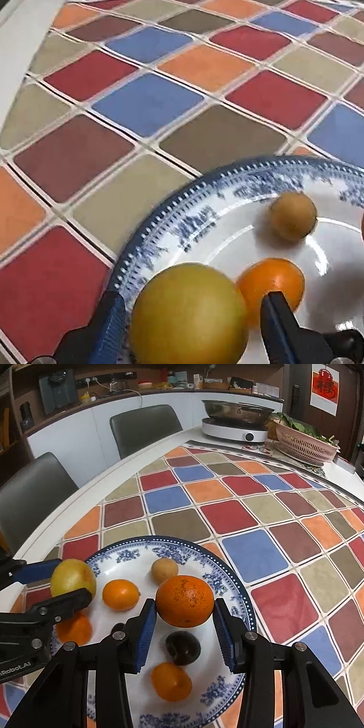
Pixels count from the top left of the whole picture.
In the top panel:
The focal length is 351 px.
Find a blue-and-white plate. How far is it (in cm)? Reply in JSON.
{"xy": [174, 223], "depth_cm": 18.8}
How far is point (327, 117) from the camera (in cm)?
26.4
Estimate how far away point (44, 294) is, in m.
0.17
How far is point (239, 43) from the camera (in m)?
0.33
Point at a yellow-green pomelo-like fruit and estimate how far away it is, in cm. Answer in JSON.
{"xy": [190, 323], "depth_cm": 11.9}
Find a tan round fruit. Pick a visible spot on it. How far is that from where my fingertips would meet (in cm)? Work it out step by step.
Where the fingertips would meet: pixel (192, 302), depth ≈ 13.1 cm
Tan round fruit: pixel (292, 216), depth ≈ 17.9 cm
Forward = object depth - fingertip depth = 17.9 - 13.1 = 4.8 cm
Right of the fingertips ≈ 5.3 cm
Down from the fingertips ≈ -3.2 cm
Total distance = sqrt(forward^2 + right^2 + down^2) = sqrt(4.8^2 + 5.3^2 + (-3.2)^2) = 7.8 cm
